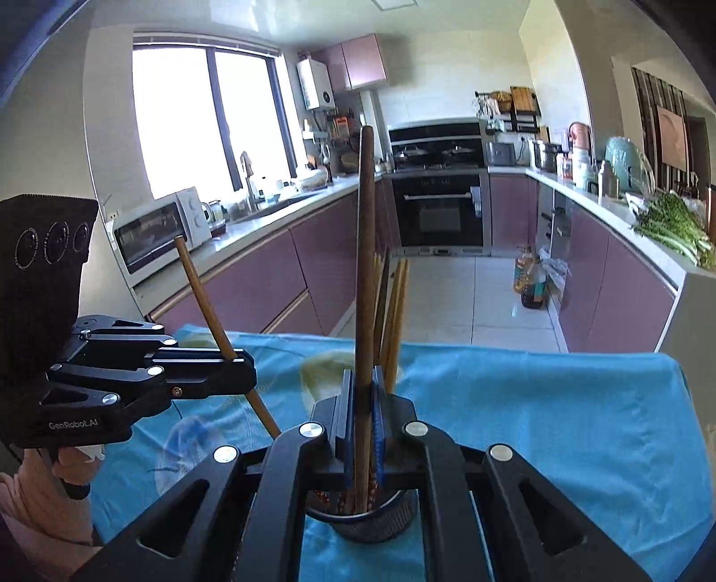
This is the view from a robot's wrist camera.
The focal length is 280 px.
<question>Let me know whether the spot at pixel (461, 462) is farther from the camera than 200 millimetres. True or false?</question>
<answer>false</answer>
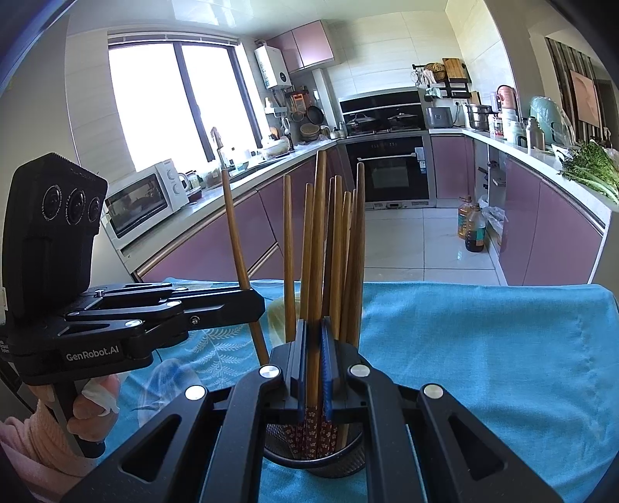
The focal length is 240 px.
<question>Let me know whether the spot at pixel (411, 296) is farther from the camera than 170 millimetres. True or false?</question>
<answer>true</answer>
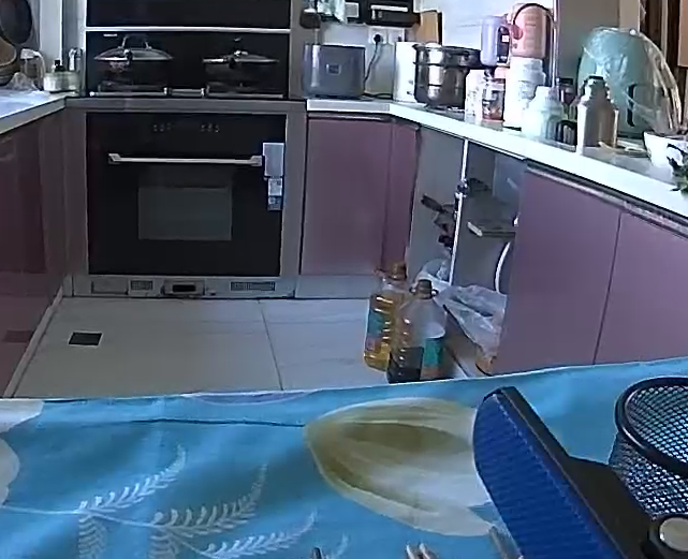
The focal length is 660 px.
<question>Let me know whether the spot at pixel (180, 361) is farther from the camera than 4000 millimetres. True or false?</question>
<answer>false</answer>
